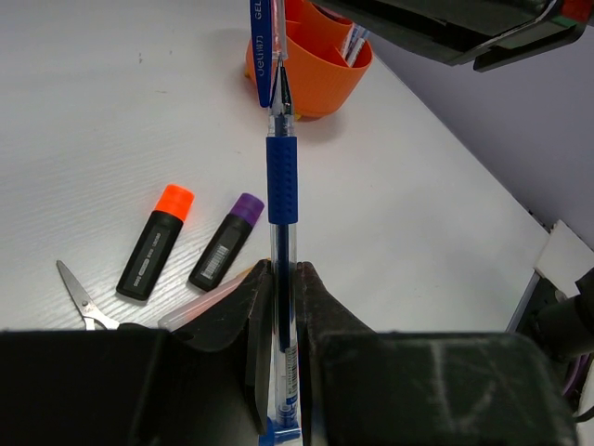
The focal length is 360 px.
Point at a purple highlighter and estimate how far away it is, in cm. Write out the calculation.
Location: (234, 231)
Edges: (215, 234), (240, 250)
Apparent span = sqrt((240 - 215)**2 + (250 - 234)**2) = 30 px
Real span ~ 2.6 cm
Depth = focal length * real span / apparent span = 360 * 2.6 / 30 = 31.2 cm
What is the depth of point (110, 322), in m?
0.252
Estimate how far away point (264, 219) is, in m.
0.365
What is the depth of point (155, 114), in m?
0.376
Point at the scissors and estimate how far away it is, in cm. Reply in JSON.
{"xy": [89, 311], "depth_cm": 25.0}
